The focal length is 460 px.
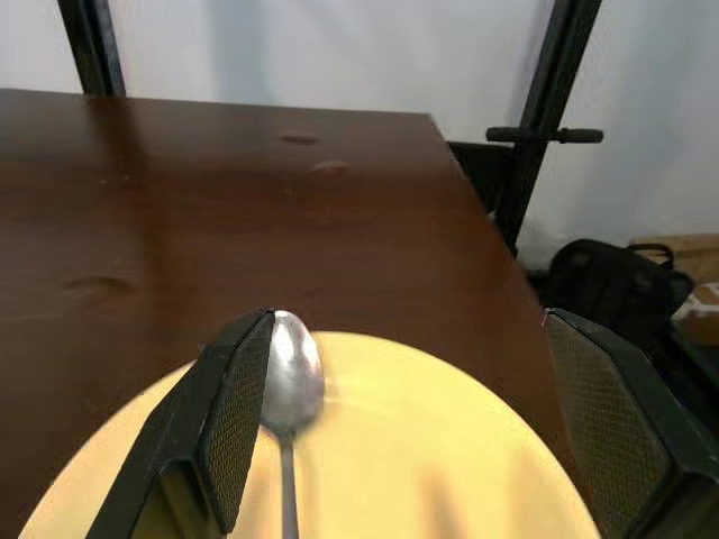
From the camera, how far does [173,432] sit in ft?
0.229

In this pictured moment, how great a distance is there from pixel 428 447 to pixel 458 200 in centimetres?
26.9

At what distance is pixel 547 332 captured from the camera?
0.109 metres

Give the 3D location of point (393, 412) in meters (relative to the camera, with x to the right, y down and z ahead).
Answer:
(0.016, 0.069, 0.208)

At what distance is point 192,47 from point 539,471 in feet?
3.073

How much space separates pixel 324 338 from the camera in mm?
226

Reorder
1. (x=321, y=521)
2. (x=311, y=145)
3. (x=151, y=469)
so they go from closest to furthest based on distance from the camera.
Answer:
(x=151, y=469) → (x=321, y=521) → (x=311, y=145)

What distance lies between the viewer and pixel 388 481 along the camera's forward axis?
0.611 ft

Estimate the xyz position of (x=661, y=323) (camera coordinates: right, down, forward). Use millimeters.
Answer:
(628, 128, 942)

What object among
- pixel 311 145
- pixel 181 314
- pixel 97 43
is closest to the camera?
pixel 181 314

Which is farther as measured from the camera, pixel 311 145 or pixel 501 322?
pixel 311 145

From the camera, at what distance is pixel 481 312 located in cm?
28.8

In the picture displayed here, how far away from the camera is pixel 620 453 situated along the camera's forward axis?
0.250 ft

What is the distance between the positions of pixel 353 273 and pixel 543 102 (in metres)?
0.702

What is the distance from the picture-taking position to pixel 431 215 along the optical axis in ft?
1.297

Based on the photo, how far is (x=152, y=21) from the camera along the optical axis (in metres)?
0.842

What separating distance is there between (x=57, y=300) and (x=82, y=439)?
0.108 meters

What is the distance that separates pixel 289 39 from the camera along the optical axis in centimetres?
87.6

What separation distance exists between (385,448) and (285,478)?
0.146ft

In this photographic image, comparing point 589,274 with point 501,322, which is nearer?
point 501,322

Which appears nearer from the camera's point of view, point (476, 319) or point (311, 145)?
point (476, 319)

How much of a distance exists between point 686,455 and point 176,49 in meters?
0.999

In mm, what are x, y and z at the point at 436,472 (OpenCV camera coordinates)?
(32, 89, 191)
